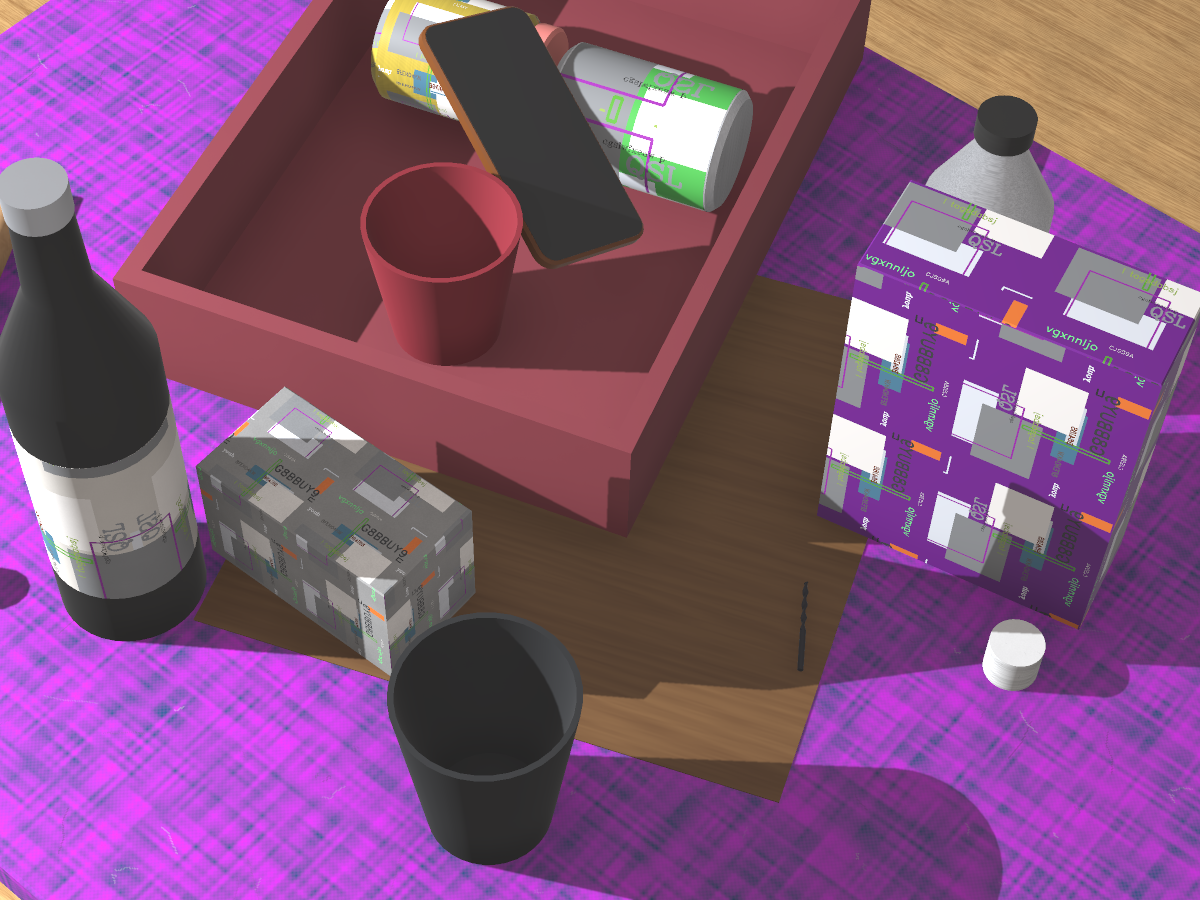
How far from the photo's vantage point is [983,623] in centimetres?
120.9

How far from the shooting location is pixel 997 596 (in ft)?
4.002

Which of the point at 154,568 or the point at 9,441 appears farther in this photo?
the point at 9,441

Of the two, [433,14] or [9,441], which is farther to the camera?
[433,14]

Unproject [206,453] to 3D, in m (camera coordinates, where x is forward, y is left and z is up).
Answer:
(1.267, 0.216, -0.002)

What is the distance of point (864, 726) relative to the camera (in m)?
1.171

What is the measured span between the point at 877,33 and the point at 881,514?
4.944 ft

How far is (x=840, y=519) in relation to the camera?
123.9cm

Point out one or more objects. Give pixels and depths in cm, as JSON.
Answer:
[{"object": "box", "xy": [1000, 399], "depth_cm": 110.4}]

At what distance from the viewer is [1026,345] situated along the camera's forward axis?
1.068m

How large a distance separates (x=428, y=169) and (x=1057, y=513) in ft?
1.292

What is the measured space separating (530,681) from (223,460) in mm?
200

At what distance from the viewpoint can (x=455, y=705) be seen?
111.9cm

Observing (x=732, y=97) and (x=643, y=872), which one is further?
(x=732, y=97)

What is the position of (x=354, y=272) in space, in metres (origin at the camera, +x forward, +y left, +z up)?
(1.343, 0.143, 0.103)

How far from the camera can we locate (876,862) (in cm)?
112.5

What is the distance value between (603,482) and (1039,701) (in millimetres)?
250

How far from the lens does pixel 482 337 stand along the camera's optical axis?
1289mm
